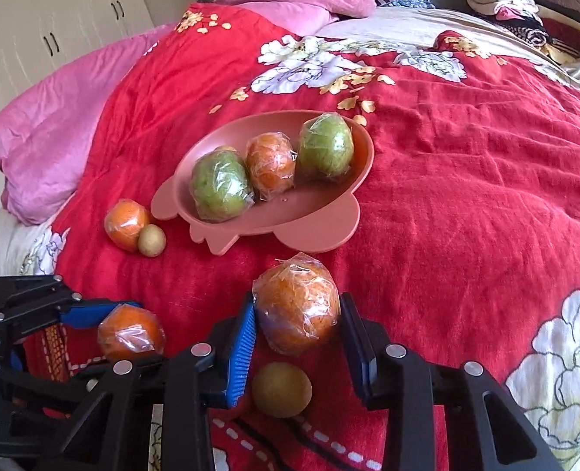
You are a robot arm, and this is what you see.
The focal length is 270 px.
How far is the spot at (277, 349) from where the picture was taken? (in m) No need to be exact.
Answer:
The camera is 0.11m from the spot at (277, 349).
In this picture, how far from the camera is the spot at (301, 46)? (in m) No need to be exact.
Answer:
I'd estimate 0.40m.
How far off is the spot at (415, 34) from whoever took this picture? (in m) No need to be exact.
Answer:
0.48m.
Guess how far the spot at (495, 366) is from the lens. (in m) No need to be exact.
Answer:
Depth: 0.08m.
In this image, is the spot at (98, 89) over 0.2m away from the camera? (Y/N)
Answer:
Y
Please report the distance between the lens and the spot at (120, 161). (in m) No need to be exact.
Answer:
It's 0.29m away.
So how far away from us is the spot at (266, 34) in this picture? (in m) No need to be exact.
Answer:
It's about 0.40m away.
From the spot at (277, 349), how far is the spot at (98, 89)? (in m) No need to be exact.
Answer:
0.47m
